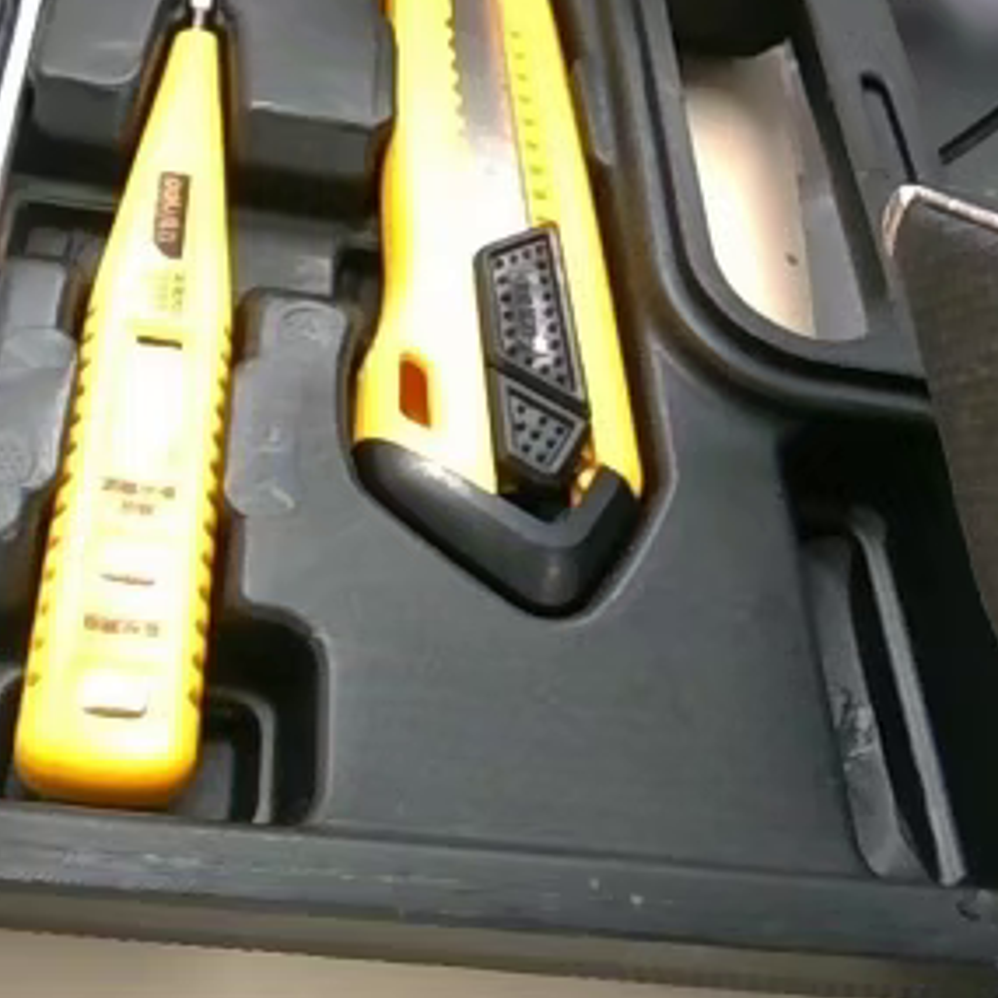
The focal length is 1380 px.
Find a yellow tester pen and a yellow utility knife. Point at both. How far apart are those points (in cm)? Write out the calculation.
Yellow tester pen: pixel (113, 670), depth ≈ 14.2 cm
Yellow utility knife: pixel (495, 435), depth ≈ 16.8 cm
Gap across the image ≈ 4.8 cm
Depth gap = 16.8 − 14.2 = 2.6 cm
Straight-line distance = √(gap across the image² + depth gap²) = √(4.8² + 2.6²) = 5.5 cm
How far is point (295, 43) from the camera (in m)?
0.204
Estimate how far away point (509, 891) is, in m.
0.132
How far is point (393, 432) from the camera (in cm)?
16.6
